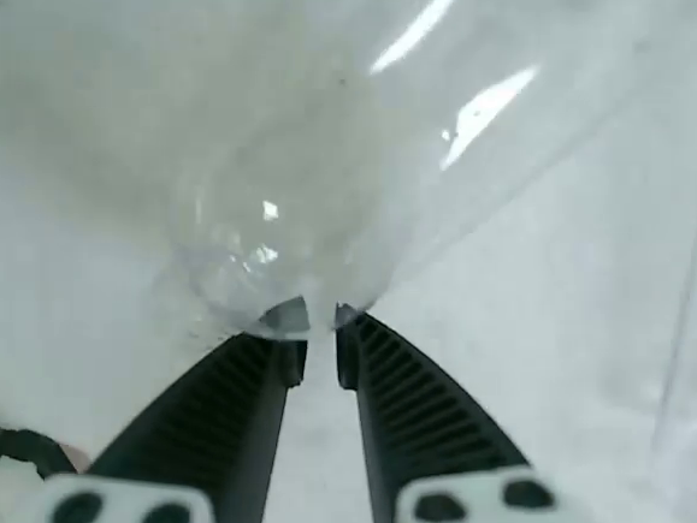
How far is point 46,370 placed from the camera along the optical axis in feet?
0.492

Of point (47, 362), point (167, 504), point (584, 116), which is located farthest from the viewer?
point (47, 362)

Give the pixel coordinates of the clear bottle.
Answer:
(320, 154)

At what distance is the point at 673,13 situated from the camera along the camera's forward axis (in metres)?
0.099

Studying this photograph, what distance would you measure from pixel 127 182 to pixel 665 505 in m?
0.171

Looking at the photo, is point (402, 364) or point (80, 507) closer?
point (80, 507)

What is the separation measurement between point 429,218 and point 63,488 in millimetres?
84

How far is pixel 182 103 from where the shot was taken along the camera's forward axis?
0.371 feet

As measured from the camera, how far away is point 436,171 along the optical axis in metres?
0.115

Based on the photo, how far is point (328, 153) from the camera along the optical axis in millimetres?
117

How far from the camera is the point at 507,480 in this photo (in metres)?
0.078

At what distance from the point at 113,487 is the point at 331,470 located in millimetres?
95

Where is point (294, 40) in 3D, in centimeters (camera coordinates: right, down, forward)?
(-1.0, -4.3, 10.6)

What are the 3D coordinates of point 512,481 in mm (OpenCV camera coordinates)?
(24, 32, 78)

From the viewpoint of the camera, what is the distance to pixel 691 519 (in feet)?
0.522

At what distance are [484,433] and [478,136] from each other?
0.058 metres

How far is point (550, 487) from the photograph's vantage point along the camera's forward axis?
77 mm

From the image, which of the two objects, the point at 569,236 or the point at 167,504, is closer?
the point at 167,504
